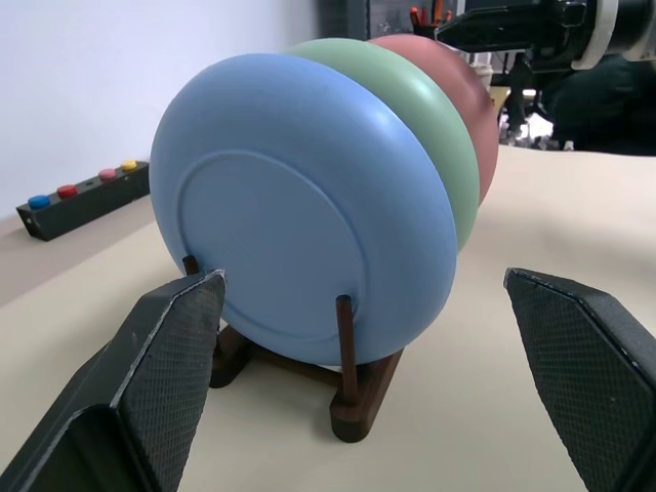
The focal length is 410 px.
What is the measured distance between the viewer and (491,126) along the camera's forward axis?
289 mm

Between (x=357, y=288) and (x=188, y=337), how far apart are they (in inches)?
4.97

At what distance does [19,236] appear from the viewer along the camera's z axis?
0.508 metres

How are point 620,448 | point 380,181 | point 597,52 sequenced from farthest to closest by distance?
point 597,52, point 380,181, point 620,448

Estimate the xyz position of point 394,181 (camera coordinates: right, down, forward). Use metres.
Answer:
(0.028, -0.028, 0.171)

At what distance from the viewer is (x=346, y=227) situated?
0.179 m

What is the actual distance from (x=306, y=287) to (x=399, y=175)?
7.8 centimetres

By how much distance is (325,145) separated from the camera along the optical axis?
169 millimetres

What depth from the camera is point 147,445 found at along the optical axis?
0.201ft

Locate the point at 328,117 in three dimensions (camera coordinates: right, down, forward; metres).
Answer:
(0.000, -0.055, 0.168)

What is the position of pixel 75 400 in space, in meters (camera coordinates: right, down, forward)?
(-0.035, 0.021, 0.057)

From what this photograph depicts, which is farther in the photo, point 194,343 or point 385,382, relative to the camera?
point 385,382

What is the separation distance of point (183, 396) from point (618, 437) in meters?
0.073

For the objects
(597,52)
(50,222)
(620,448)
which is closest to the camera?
(620,448)

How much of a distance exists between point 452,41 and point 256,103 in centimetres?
21.3

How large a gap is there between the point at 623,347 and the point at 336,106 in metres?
0.136

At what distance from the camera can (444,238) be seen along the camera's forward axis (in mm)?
187

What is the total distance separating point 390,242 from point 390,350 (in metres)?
0.076

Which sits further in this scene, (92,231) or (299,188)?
(92,231)

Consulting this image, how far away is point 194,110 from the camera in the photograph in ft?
0.634

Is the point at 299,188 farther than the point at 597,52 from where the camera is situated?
No

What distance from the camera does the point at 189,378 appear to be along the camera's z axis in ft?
0.253

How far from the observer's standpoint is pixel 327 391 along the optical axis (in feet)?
0.859
